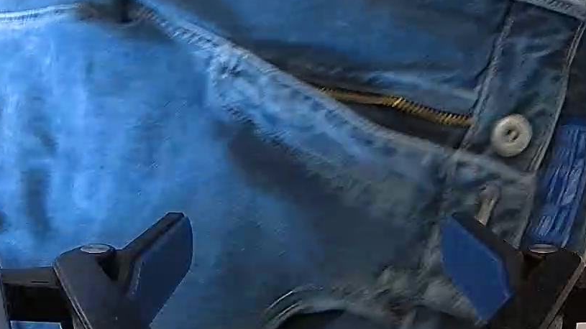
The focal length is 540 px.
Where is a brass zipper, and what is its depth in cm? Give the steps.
Pixel: (447, 118)
Edges: (316, 87), (472, 123)
Apparent size = √((472 − 316)² + (123 − 87)²) = 160 px
True size ≈ 9.0 cm
Distance from the camera = focal length × true size ÷ apparent size = 540 × 9.0 ÷ 160 = 30.4 cm
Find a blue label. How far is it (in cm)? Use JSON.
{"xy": [563, 184], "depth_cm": 25.7}
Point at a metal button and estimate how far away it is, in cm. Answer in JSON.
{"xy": [511, 135], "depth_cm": 26.8}
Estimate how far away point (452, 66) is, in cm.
28.8
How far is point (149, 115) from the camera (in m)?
0.333
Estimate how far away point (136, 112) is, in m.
0.337
